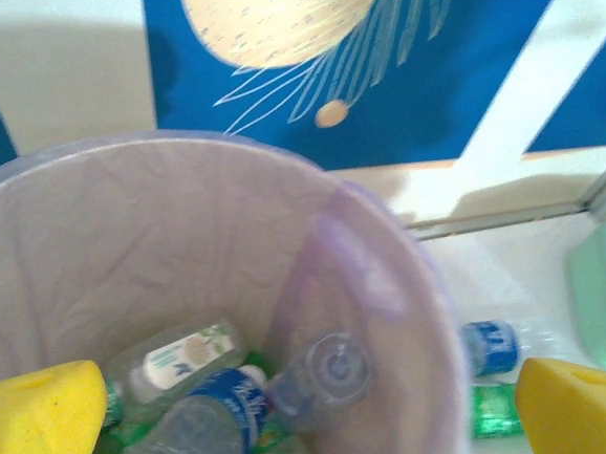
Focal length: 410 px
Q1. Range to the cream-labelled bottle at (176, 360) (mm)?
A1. 335

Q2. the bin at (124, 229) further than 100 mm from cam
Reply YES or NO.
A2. YES

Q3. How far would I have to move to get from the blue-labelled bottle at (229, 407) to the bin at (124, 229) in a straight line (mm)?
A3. 147

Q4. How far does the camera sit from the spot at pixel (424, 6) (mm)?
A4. 397

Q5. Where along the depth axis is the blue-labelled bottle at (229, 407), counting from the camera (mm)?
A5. 291

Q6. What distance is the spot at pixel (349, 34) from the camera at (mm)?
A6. 394

